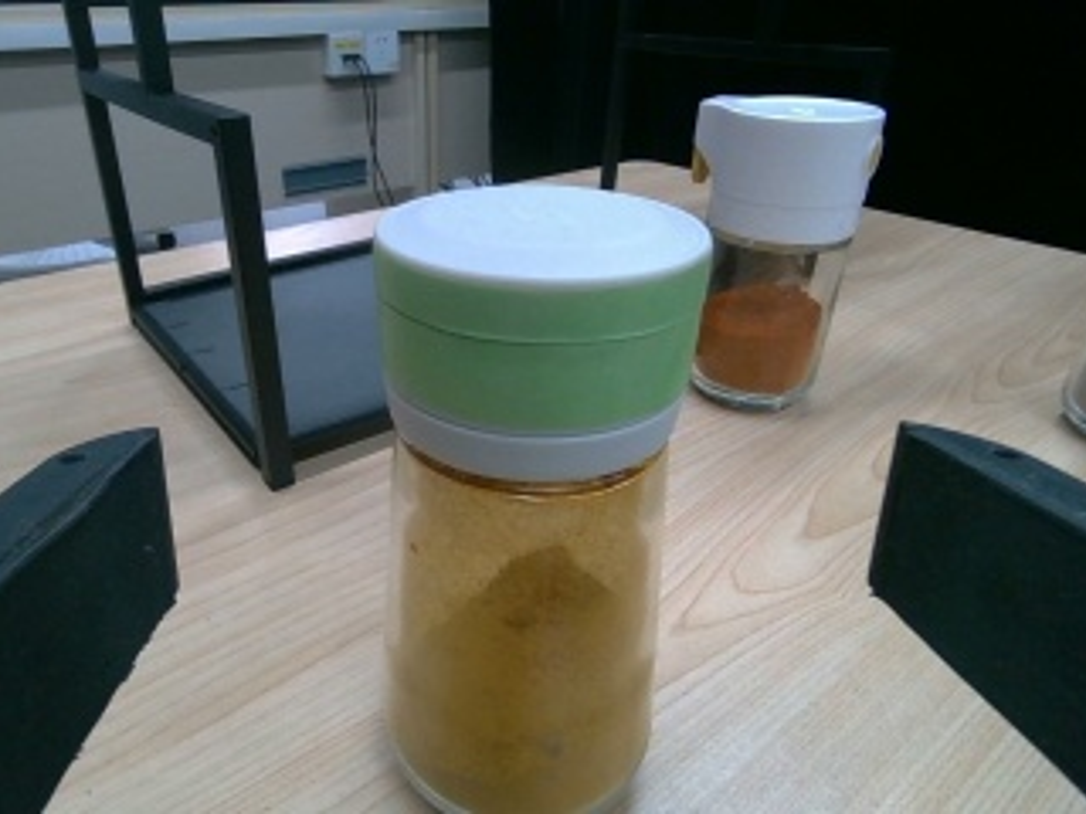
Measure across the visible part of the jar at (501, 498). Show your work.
True size ≈ 5.5 cm
Opposite edges: (395, 498), (663, 498)
Size in the image = 663 - 395 = 268 px
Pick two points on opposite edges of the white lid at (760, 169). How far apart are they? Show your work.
True size ≈ 7.5 cm
Opposite edges: (694, 169), (870, 169)
Size in the image = 870 - 694 = 176 px
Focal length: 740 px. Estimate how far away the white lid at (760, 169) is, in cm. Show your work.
Depth = focal length * true size / size in the image = 740 * 7.5 / 176 = 31.5 cm
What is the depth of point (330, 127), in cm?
176.9
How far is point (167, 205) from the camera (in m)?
1.67
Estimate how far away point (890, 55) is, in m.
0.43
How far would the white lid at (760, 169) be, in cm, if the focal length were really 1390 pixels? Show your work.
Depth = focal length * true size / size in the image = 1390 * 7.5 / 176 = 59.2 cm
